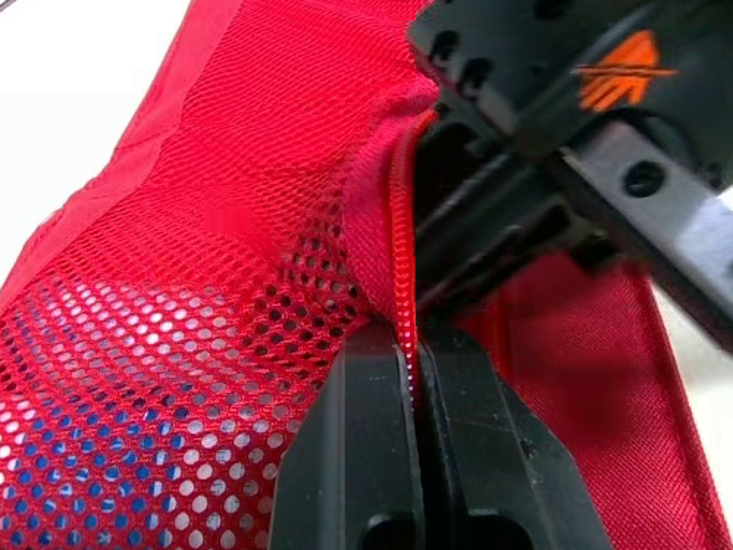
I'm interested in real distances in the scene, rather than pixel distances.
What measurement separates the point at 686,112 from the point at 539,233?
0.101 feet

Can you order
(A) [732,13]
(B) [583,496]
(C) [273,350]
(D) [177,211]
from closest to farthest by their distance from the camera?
1. (B) [583,496]
2. (A) [732,13]
3. (C) [273,350]
4. (D) [177,211]

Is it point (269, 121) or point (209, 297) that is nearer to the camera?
point (209, 297)

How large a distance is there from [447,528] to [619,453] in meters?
0.072

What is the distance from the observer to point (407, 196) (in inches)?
4.07

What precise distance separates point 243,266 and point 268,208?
2.9cm

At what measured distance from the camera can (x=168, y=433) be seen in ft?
0.341

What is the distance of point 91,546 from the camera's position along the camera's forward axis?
0.095 meters

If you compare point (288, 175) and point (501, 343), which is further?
point (288, 175)

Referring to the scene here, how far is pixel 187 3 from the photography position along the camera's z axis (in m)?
0.308

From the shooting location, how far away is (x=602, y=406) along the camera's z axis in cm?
12.4

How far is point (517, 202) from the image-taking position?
9.8cm

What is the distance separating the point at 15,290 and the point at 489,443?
135 millimetres

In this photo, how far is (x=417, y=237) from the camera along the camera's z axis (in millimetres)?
104

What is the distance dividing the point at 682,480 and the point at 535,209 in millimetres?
61

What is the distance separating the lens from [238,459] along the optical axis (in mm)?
98

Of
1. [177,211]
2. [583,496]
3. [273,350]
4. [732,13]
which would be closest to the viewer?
[583,496]

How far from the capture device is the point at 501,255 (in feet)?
0.359

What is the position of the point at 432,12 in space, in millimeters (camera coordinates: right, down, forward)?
(11, -46, 102)

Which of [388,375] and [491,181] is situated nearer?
[388,375]

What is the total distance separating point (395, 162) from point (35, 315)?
0.093 m

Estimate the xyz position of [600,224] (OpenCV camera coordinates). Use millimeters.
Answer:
(37, -8, 94)

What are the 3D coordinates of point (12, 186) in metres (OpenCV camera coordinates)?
(-0.136, -0.034, 0.216)
